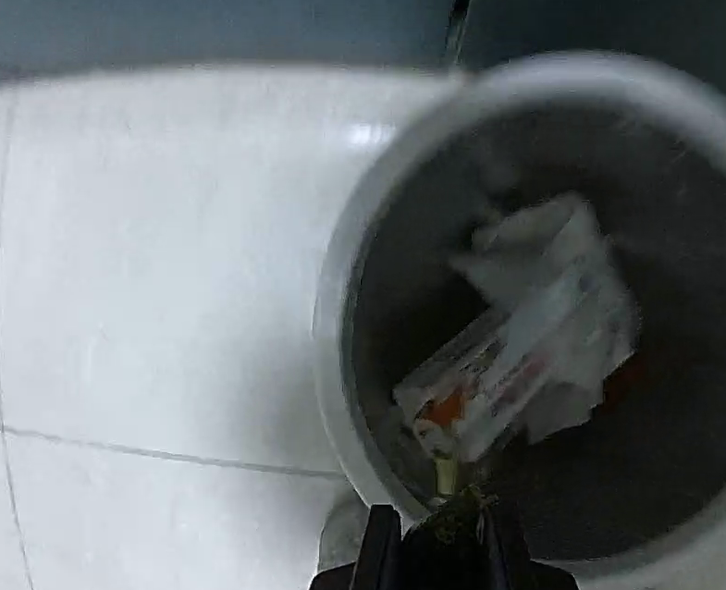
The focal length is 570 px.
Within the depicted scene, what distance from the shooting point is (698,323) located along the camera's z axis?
11.79 inches

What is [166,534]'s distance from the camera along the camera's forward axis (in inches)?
20.90

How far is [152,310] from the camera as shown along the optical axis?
19.99 inches

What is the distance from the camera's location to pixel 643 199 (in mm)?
308

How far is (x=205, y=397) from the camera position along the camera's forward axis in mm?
512

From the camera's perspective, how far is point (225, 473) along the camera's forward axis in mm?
518

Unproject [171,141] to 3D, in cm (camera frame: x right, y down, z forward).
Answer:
(-17.7, -14.2, 49.0)

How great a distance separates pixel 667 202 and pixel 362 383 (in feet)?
0.652

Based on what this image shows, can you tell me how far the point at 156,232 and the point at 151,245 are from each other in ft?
0.042

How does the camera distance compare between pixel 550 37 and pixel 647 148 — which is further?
pixel 550 37

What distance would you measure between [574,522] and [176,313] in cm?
38.3

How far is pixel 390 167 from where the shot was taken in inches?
9.24

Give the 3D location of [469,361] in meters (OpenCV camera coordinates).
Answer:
(0.053, 0.033, 0.284)

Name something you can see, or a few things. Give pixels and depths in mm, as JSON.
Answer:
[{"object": "white carton", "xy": [509, 356], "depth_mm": 288}, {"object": "white round trash bin", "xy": [333, 301], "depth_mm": 240}, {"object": "floor", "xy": [111, 301], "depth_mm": 510}, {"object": "small dark crumpled scrap", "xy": [449, 564], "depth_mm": 112}]

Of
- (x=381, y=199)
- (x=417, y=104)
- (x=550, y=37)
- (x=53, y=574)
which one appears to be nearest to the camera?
(x=381, y=199)

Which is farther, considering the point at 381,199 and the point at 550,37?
the point at 550,37

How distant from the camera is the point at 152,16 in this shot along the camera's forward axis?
319mm

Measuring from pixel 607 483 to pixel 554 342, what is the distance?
9.4 centimetres
